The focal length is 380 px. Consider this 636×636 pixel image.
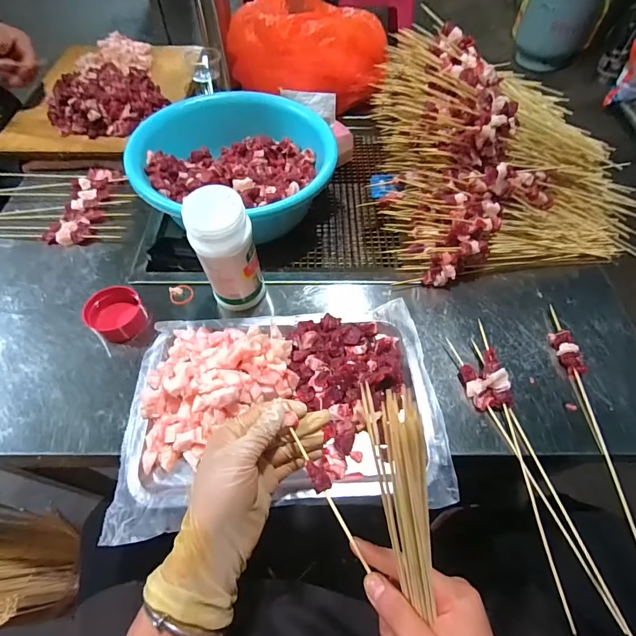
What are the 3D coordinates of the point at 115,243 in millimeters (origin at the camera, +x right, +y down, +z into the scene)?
(-300, -110, 555)

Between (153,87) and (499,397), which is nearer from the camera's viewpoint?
(499,397)

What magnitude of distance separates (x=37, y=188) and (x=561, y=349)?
2.702 ft

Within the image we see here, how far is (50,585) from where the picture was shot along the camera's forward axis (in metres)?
0.574

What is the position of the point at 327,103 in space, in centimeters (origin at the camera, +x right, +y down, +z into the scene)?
(1.5, -34.2, 60.0)

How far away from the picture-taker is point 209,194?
0.368 m

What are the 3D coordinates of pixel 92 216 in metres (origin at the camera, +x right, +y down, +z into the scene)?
(-0.347, -0.157, 0.578)

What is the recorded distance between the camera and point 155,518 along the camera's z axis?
0.346 m

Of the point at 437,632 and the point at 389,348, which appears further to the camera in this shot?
the point at 389,348

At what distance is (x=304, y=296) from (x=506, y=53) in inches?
94.85

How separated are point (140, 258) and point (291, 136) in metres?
0.313

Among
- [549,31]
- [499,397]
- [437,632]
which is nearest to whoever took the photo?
[437,632]

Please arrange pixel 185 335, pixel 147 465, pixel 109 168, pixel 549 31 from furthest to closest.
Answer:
pixel 549 31
pixel 109 168
pixel 185 335
pixel 147 465

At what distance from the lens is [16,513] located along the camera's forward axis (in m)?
0.611

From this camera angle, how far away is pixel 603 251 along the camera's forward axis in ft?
1.767

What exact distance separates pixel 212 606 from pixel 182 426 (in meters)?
0.176

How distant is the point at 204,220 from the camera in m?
0.358

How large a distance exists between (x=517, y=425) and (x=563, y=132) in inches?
16.82

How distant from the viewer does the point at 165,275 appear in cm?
52.1

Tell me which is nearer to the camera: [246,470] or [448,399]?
[246,470]

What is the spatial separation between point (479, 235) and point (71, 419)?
0.526 m

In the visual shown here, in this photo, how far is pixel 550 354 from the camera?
1.493 feet

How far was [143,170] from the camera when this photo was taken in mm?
525
